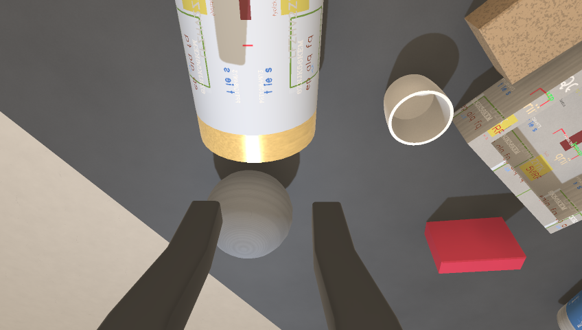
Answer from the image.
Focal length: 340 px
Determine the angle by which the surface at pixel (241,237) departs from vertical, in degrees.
71
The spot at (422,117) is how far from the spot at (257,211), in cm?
11.2
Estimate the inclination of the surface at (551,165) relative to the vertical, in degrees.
90
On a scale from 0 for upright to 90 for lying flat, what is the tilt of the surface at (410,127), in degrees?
6
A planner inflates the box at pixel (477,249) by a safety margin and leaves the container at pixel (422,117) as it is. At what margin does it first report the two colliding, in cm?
9.5
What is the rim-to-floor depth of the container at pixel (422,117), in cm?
2.2
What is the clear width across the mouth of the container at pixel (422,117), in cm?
3.0
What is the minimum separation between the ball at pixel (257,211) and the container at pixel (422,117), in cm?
7.4
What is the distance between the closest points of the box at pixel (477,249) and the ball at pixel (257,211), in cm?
10.8
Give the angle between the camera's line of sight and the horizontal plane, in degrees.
51
